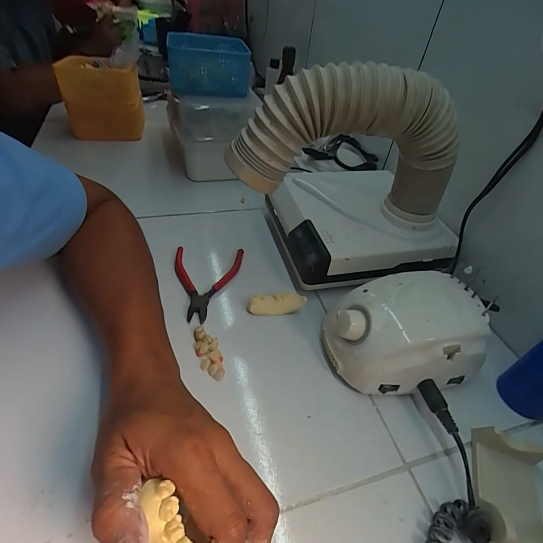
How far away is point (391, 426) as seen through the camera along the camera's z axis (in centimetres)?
30.1

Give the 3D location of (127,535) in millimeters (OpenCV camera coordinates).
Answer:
(-72, 131, 162)

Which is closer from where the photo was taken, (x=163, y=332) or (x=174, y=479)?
(x=174, y=479)

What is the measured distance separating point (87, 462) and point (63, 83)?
0.59 m

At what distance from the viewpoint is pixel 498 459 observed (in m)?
0.28

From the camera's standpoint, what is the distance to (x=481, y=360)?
30.8 centimetres

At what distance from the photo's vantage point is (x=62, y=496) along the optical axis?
0.782 ft

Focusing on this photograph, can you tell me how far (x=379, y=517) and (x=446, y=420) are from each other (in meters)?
0.10

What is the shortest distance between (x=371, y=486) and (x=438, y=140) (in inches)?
12.45

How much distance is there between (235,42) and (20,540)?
1.997ft

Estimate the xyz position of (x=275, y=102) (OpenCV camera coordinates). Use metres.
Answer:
(0.003, -0.138, 0.265)

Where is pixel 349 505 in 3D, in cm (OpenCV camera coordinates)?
(6.0, 18.2, 25.3)

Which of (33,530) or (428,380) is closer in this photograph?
(33,530)

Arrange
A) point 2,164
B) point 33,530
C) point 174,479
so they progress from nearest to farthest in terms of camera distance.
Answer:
1. point 174,479
2. point 33,530
3. point 2,164

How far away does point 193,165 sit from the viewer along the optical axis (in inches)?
21.20

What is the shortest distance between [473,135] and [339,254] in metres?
0.21

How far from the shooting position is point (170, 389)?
24.6 cm

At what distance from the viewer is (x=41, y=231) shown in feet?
1.01

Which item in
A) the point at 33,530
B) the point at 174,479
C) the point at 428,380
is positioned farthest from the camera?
the point at 428,380

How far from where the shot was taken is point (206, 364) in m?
0.32

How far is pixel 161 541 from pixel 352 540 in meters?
0.15

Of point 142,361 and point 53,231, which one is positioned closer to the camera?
point 142,361

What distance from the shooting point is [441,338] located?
0.29 meters
